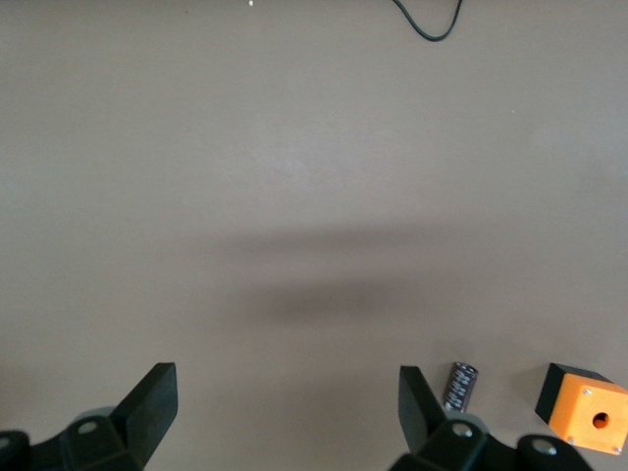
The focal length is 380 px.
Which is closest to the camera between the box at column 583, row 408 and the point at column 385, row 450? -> The box at column 583, row 408
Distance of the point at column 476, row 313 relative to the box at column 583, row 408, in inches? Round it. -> 6 inches
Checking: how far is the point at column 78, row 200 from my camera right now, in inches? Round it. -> 19 inches
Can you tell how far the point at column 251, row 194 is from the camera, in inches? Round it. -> 19 inches
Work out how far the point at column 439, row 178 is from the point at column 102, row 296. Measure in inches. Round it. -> 19 inches
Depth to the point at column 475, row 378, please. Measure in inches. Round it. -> 19 inches
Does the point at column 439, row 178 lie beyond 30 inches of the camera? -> Nope
